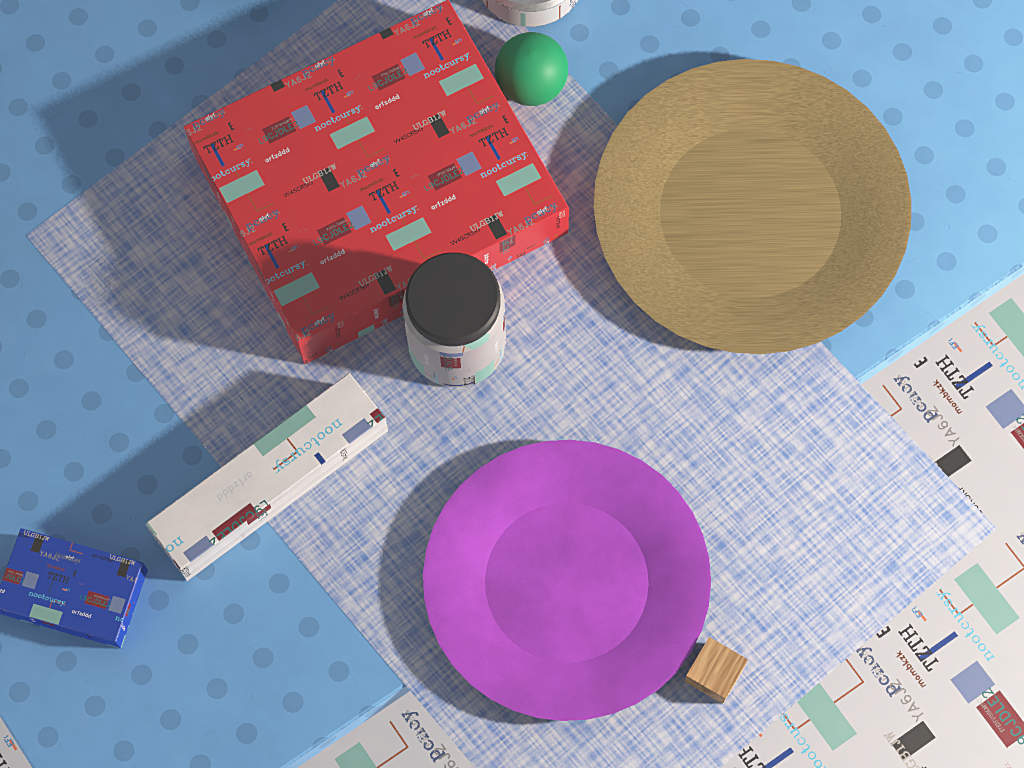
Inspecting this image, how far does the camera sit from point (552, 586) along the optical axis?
177.0cm

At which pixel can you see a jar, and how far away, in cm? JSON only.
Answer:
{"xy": [455, 319], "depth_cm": 172.6}

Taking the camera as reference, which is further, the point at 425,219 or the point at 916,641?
the point at 916,641

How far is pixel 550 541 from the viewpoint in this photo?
70.09 inches

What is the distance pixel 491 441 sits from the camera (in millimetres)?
1808

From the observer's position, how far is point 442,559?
176.6cm

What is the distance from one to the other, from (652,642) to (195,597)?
1.098 feet

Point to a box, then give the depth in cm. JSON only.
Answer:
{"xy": [375, 176], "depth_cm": 181.7}

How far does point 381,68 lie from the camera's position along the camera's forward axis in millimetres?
1845

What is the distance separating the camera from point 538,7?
188.1 centimetres

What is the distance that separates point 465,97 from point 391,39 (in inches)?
2.94

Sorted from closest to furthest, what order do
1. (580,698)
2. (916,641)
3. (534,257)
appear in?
(580,698) < (534,257) < (916,641)

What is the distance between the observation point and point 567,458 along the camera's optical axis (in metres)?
1.789

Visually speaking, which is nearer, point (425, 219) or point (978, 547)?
point (425, 219)

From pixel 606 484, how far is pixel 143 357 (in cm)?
36.2

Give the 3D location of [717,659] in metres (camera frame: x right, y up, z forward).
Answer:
(0.147, -0.197, 1.734)

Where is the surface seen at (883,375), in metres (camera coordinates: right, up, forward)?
(0.385, 0.009, 2.516)

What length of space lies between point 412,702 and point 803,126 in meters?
0.814

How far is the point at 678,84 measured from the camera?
187.4 centimetres
